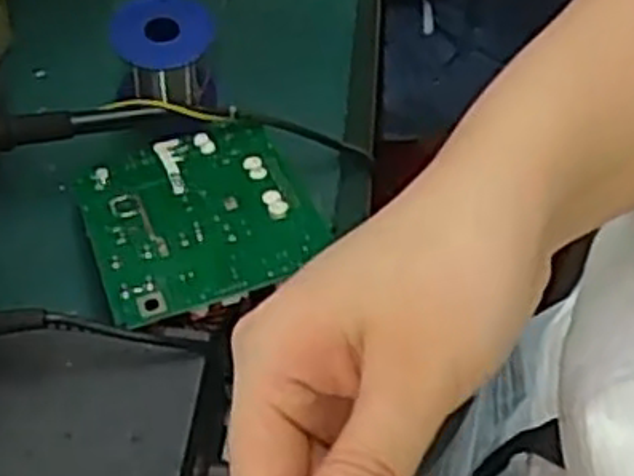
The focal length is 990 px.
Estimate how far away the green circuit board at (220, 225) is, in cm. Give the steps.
Opposite edges: (103, 291), (328, 222)
True span ≈ 13.2 cm
Span in pixels = sqrt((328 - 103)^2 + (291 - 222)^2) = 235 px
Distance from the camera = focal length * true span / span in pixels = 990 * 13.2 / 235 = 55.6 cm
